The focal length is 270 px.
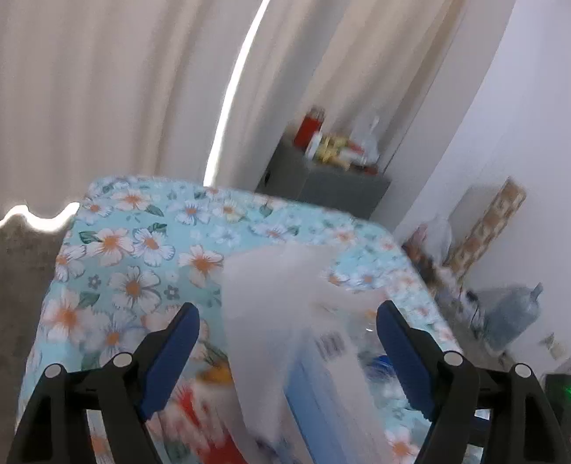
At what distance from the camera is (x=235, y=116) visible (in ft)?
3.413

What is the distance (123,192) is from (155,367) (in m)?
0.407

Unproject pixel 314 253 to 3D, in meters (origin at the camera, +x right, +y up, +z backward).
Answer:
(0.019, -0.015, -0.181)

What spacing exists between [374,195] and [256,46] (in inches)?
37.19

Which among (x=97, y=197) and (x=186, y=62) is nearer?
(x=97, y=197)

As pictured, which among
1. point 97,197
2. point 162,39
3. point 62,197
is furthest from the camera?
point 62,197

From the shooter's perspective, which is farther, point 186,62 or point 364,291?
point 186,62

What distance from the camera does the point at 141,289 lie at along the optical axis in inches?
10.67

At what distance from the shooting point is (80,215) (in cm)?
31.4

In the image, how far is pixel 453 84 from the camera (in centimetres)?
111.2

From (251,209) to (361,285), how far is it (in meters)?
0.230

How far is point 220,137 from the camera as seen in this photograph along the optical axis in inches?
42.78

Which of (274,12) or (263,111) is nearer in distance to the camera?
(274,12)

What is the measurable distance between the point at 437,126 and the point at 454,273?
0.942 m

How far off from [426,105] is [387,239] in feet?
3.805

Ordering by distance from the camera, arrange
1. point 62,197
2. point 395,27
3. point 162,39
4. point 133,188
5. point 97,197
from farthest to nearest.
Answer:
point 395,27, point 62,197, point 162,39, point 133,188, point 97,197

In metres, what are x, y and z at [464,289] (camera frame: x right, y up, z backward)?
(1.150, -0.362, -1.437)

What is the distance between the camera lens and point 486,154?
139.1 cm

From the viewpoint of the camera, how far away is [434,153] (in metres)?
1.285

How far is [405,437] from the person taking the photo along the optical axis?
0.745 ft

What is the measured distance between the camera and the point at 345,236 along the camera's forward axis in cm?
51.9

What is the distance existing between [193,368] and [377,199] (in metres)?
1.380

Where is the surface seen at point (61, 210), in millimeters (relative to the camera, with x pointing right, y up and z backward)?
(-1034, 106, -931)
